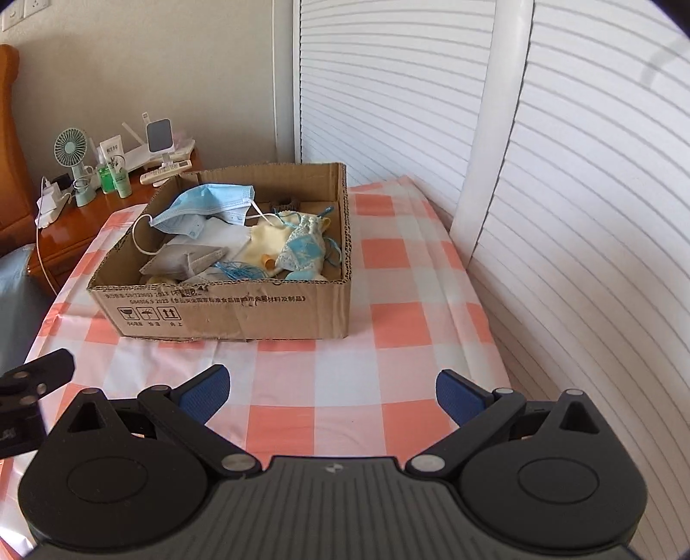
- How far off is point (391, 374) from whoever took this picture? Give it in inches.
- 10.9 in
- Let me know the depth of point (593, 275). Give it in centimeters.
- 25.0 cm
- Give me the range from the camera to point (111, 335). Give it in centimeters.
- 29.7 cm
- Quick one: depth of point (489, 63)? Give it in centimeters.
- 26.1 cm
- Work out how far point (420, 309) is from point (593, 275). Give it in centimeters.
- 19.4 cm
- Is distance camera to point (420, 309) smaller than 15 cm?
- No
